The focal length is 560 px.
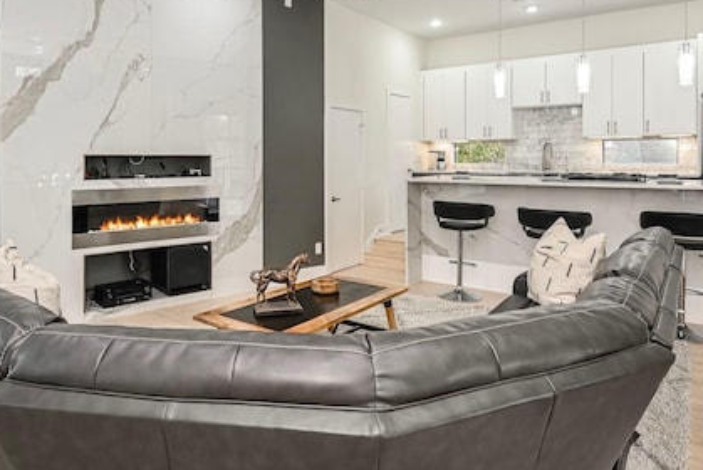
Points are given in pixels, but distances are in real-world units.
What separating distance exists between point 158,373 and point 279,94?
5069mm

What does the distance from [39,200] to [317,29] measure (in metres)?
3.54

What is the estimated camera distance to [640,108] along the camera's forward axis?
6442mm

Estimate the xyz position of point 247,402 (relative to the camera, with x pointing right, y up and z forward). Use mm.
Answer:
(-207, -326, 1125)

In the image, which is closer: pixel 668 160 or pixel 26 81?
pixel 26 81

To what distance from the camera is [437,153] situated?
8.48 metres

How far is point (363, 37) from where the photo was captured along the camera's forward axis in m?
6.95

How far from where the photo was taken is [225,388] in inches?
44.5

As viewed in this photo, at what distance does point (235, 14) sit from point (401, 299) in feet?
10.6

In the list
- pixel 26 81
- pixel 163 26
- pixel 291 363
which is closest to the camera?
pixel 291 363

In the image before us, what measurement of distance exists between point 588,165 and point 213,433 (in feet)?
23.4

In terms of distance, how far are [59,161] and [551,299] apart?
3.72m

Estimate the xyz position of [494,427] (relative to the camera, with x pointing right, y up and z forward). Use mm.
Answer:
(288, -387, 1190)

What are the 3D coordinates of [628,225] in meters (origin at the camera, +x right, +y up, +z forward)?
(2.34, 0.09, 4.85)

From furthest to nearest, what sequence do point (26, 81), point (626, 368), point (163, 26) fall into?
1. point (163, 26)
2. point (26, 81)
3. point (626, 368)

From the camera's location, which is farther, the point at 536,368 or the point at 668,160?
the point at 668,160

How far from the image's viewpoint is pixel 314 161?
6.35 metres

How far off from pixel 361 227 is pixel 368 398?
6.09 m

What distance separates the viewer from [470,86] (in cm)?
764

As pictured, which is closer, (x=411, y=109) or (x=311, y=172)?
(x=311, y=172)

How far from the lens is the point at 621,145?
23.1ft

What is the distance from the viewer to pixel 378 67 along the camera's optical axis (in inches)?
287

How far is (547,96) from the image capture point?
7.06 m
